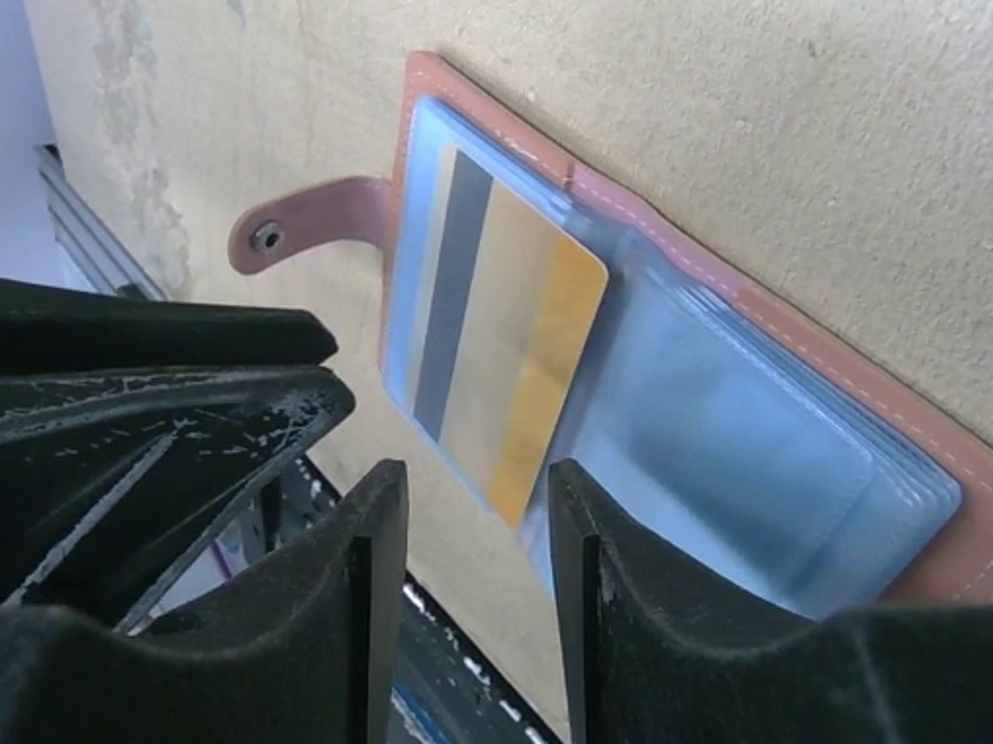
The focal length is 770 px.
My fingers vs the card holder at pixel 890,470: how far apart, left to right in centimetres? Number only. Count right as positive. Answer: +6.1
